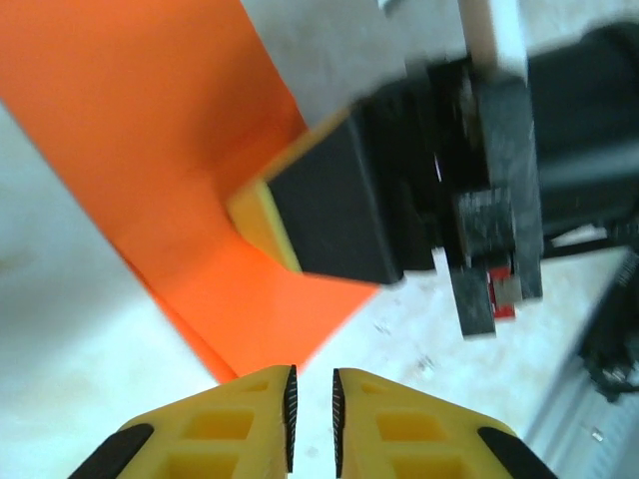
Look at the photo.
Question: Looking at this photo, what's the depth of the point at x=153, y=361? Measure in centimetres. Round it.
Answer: 15

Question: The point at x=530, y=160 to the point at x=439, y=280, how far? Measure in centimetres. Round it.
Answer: 15

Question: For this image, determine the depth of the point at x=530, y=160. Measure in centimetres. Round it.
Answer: 8

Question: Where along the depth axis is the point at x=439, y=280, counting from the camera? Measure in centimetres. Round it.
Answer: 23

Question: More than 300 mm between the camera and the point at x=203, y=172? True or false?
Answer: false

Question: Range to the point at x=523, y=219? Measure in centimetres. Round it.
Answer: 9

